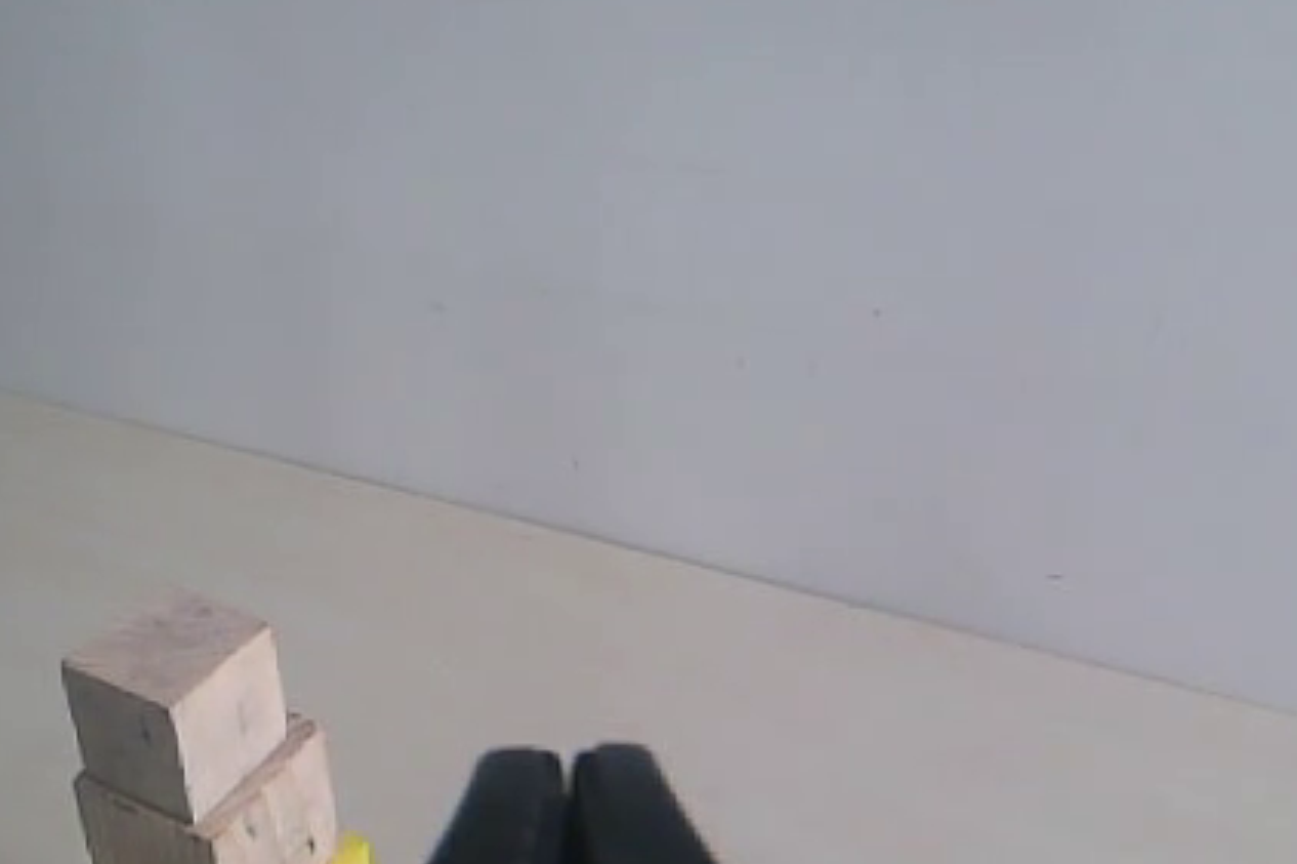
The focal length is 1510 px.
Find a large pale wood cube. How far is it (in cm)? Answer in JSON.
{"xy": [173, 696], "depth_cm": 37.7}
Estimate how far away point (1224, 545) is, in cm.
67.1
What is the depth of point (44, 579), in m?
0.822
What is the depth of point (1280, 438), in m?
0.637
